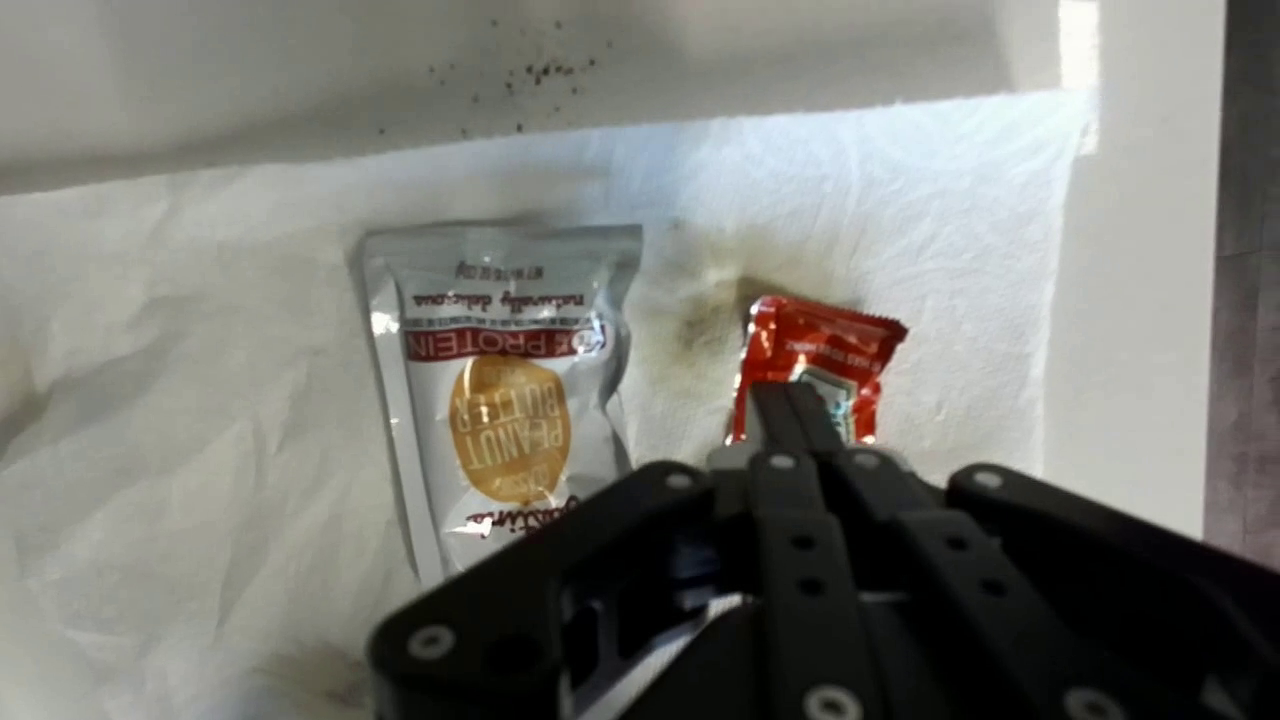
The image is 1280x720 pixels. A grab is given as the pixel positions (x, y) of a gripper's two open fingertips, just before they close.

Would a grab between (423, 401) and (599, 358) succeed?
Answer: No

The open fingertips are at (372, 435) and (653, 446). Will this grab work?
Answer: Yes

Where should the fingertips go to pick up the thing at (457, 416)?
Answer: [[359, 393], [665, 361]]

